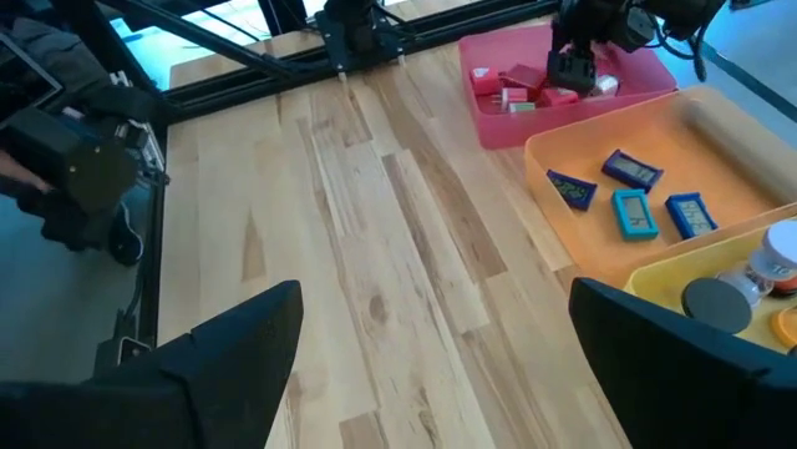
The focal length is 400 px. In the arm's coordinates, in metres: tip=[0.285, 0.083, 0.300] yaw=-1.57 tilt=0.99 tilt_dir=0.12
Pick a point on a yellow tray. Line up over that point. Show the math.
Yellow tray: at (656, 282)
Where the gripper would land: (480, 445)
Offset right in the picture ≈ 0.186 m
Offset up in the picture ≈ 0.134 m
Picture right, in the arm's axes = (cos(yaw), sin(yaw)) = (cos(-1.57), sin(-1.57)) = (0.001, -1.000)
Picture up, in the arm's axes = (-sin(yaw), cos(yaw)) = (1.000, 0.001)
Move = offset right × picture right + offset up × picture up = 0.186 × (0.001, -1.000) + 0.134 × (1.000, 0.001) = (0.134, -0.186) m
New position = tip + move = (0.285, 0.083) + (0.134, -0.186) = (0.419, -0.103) m
Length of the move = √(0.134² + (-0.186)²) = 0.229 m
Lined up before moving (within 0.02 m)? 0.229 ≥ 0.02, so no
